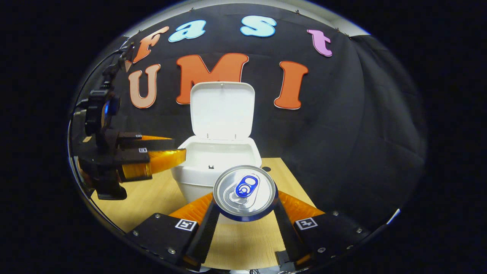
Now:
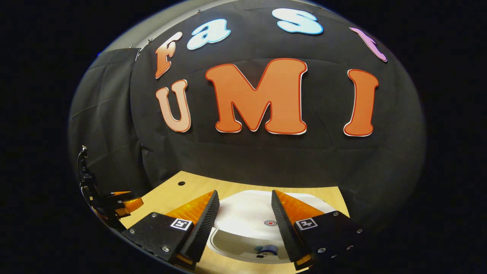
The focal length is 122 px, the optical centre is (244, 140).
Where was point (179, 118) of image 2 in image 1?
[145, 95]
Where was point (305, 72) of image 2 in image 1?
[246, 62]
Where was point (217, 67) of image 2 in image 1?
[186, 56]
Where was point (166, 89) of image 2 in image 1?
[139, 71]
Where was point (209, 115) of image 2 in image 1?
[173, 91]
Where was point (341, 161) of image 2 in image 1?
[277, 129]
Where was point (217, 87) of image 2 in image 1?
[183, 70]
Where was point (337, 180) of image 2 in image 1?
[278, 150]
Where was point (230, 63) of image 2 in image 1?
[197, 54]
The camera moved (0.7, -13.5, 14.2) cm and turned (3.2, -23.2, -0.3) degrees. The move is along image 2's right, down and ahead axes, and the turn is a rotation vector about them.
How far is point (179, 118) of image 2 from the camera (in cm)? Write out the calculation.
Same point in image 1: (145, 95)
Lens distortion: too large to triangulate
Depth ≈ 55.5 cm
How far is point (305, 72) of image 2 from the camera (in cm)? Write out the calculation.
Same point in image 1: (246, 62)
Lens distortion: too large to triangulate
Depth ≈ 27.8 cm
